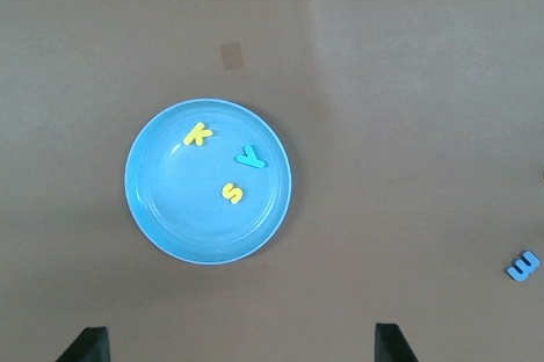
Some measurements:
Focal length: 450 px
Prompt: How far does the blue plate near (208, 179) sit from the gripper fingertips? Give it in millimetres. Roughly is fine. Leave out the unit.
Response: 393

